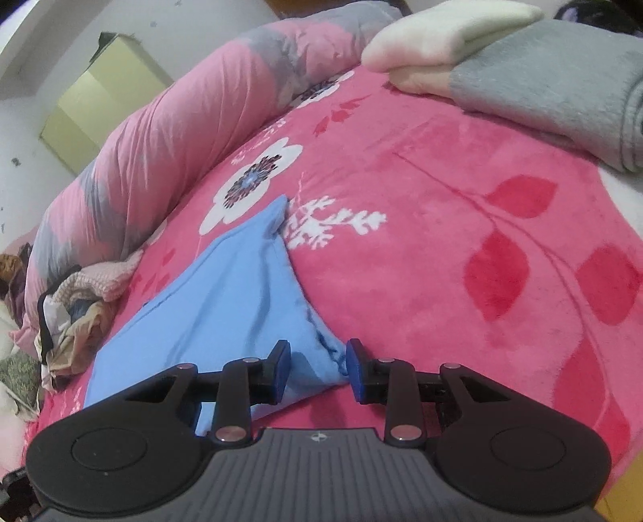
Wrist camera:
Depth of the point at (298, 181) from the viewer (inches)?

16.1 in

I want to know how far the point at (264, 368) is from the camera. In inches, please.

3.9 in

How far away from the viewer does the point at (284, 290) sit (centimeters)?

22.7 cm

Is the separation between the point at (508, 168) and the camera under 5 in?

No

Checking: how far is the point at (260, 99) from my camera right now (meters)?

0.703 m

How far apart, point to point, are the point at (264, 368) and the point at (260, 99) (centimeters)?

80.1 cm

